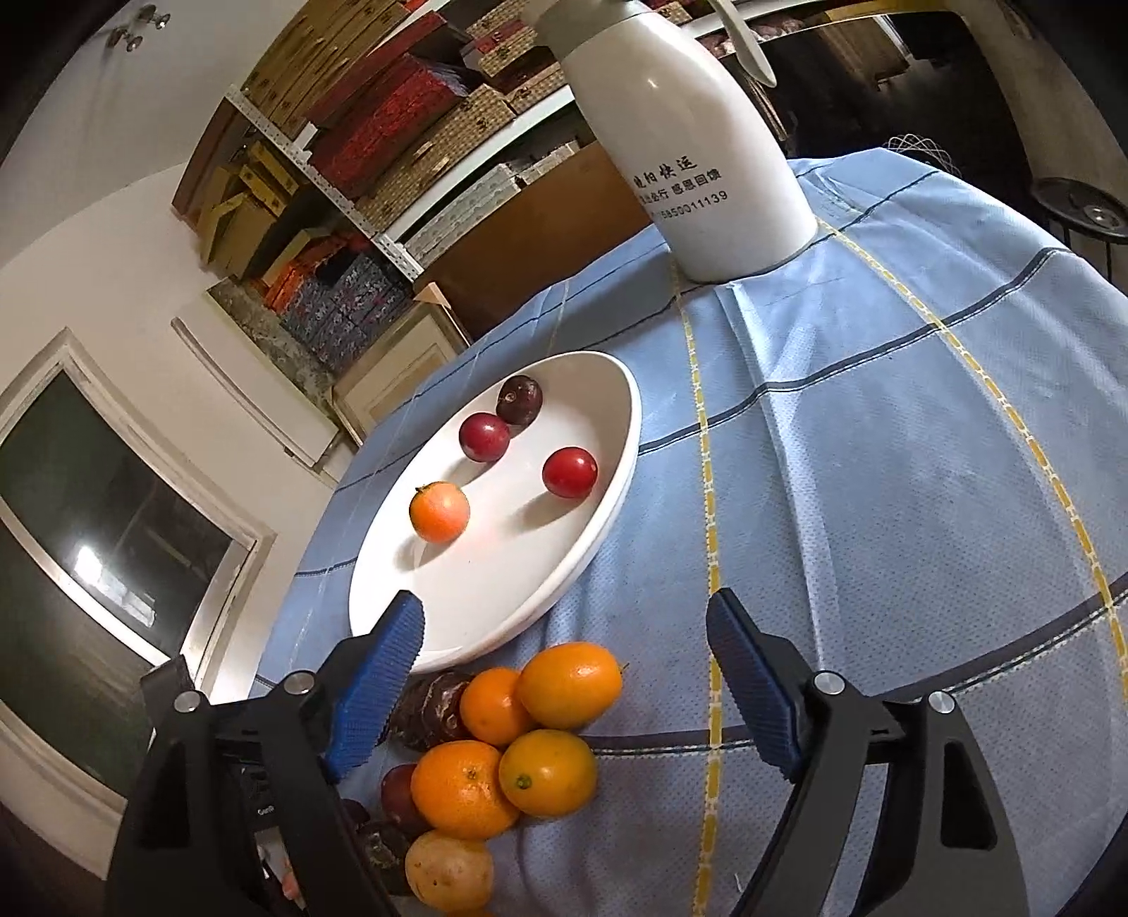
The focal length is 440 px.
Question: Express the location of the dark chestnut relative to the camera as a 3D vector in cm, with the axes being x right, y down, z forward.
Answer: (-3.7, -6.5, 34.2)

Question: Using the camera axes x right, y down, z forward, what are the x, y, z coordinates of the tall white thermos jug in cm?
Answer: (9.6, -24.0, 23.7)

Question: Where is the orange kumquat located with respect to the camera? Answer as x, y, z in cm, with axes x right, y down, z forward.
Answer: (-8.9, 2.2, 29.4)

